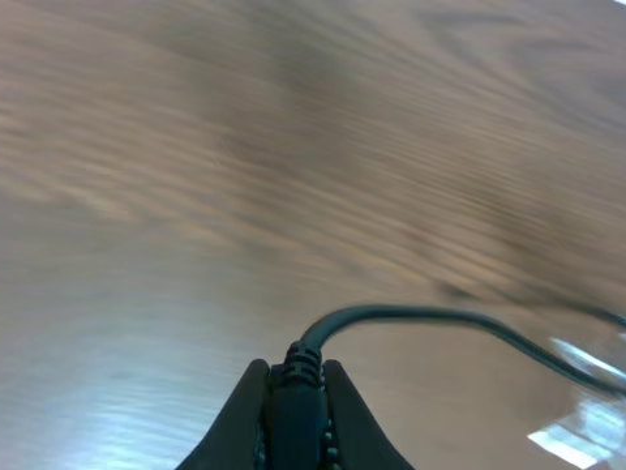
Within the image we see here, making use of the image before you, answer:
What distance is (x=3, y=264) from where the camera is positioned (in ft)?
0.964

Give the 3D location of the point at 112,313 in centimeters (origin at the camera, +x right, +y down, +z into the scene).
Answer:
(-14.6, 5.8, 30.3)

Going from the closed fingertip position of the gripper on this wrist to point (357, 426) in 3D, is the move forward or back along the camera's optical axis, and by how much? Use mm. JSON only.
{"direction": "back", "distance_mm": 29}

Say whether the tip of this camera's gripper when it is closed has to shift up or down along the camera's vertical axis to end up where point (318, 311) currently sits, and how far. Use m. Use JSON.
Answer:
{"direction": "down", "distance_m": 0.026}

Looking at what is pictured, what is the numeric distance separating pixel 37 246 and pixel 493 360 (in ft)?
1.205

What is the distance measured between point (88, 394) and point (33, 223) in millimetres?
130

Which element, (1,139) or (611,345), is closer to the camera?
(1,139)

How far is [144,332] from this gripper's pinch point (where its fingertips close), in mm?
245

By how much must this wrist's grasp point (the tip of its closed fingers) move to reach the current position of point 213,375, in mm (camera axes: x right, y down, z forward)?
(-70, 70, 215)

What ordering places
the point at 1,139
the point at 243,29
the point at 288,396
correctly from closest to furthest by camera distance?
the point at 288,396
the point at 1,139
the point at 243,29

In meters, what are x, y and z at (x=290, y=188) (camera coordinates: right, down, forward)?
(-0.019, -0.037, 0.342)

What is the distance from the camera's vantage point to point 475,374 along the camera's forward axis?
0.350m

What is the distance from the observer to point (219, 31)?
0.351 meters

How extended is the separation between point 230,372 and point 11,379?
0.495 ft

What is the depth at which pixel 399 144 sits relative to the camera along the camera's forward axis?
36.7 centimetres

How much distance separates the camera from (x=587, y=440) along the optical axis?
0.360 meters

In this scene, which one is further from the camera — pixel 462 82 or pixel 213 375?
pixel 462 82

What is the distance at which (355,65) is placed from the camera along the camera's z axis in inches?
14.56

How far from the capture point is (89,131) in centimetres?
31.9

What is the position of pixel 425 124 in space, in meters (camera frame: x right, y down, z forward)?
(0.098, -0.096, 0.374)

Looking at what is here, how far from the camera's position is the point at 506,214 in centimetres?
37.6

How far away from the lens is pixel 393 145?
365 mm

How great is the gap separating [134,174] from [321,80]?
0.172 meters

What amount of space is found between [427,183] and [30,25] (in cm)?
34.4

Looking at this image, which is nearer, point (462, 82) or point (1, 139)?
point (1, 139)

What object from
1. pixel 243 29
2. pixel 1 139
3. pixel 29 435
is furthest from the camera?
pixel 243 29

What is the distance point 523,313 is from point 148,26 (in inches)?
15.53
